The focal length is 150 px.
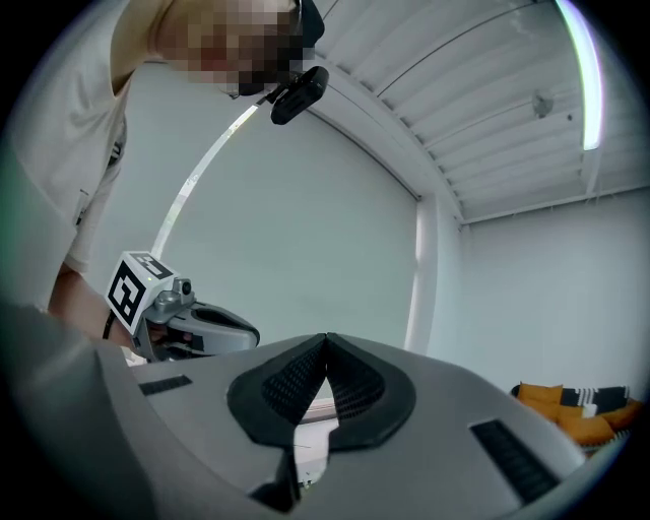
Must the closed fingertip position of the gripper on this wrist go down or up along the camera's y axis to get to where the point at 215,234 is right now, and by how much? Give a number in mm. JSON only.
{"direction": "up", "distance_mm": 168}

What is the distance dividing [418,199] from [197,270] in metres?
2.224

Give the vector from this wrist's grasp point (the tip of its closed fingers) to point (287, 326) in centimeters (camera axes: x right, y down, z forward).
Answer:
(-18.7, 29.3, 62.8)

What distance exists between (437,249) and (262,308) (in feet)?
5.189

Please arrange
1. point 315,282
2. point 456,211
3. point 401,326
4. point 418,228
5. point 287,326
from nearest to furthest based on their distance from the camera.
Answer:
point 287,326, point 315,282, point 401,326, point 418,228, point 456,211

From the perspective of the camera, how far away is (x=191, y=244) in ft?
1.817

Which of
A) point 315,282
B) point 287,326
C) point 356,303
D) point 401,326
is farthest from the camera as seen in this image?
point 401,326

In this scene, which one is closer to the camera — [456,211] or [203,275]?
[203,275]

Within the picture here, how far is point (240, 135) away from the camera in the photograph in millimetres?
693

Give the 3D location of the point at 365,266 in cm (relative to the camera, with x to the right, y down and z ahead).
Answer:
(27.5, 5.4, 105.1)

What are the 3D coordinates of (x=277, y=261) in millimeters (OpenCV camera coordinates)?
(-242, 13, 750)

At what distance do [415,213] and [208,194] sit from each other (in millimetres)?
1926

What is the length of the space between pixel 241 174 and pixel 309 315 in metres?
0.843

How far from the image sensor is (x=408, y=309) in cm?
128.6

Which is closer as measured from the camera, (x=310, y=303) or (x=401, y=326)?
(x=310, y=303)

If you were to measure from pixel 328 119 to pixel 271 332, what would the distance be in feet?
5.473

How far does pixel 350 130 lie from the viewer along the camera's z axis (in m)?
1.193

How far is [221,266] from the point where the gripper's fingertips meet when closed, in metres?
0.688

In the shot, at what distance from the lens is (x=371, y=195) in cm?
119.7

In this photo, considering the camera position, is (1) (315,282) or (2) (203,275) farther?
(1) (315,282)

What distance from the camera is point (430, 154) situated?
1418 mm

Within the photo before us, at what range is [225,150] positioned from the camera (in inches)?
25.62

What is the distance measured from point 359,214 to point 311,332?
0.850 metres

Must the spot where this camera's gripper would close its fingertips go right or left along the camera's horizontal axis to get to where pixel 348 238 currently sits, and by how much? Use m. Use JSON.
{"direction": "right", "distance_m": 0.160}

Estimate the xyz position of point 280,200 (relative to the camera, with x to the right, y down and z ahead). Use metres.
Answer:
(-0.246, -0.320, 0.791)

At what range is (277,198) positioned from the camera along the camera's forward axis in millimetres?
784

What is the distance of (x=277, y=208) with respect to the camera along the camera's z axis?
0.779 metres
